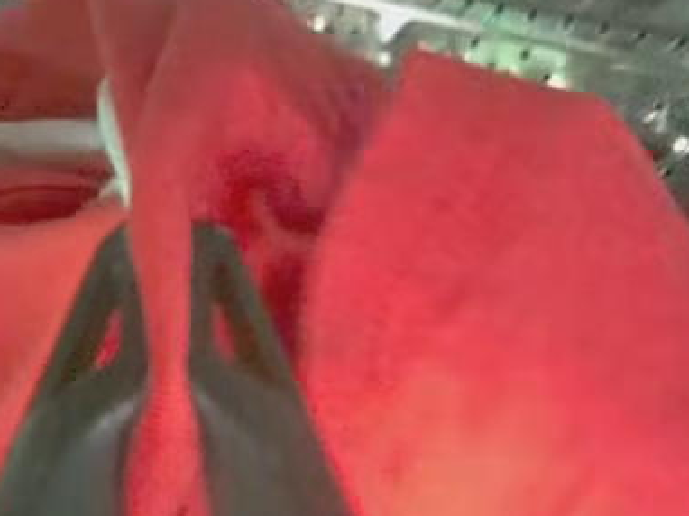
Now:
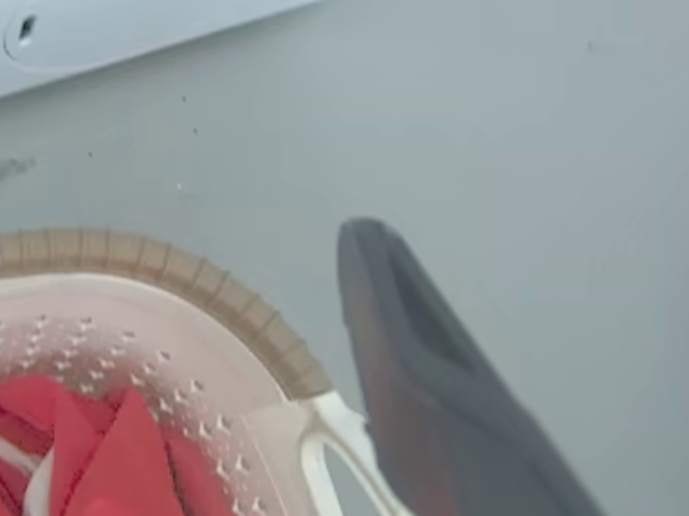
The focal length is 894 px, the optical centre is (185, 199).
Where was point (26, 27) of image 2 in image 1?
out of view
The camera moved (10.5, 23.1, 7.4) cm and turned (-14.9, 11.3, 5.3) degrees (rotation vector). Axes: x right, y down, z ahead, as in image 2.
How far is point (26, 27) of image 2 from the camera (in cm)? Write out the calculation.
Same point in image 1: out of view, so can't triangulate
Estimated depth ~ 31.3 cm
